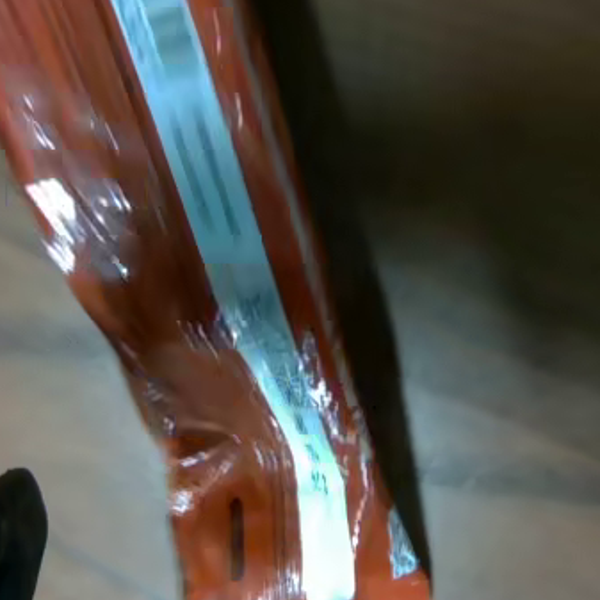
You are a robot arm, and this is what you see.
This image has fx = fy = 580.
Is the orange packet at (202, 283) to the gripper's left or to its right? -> I'd say left.
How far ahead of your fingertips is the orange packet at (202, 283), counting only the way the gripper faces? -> That'd be 1.3 cm.
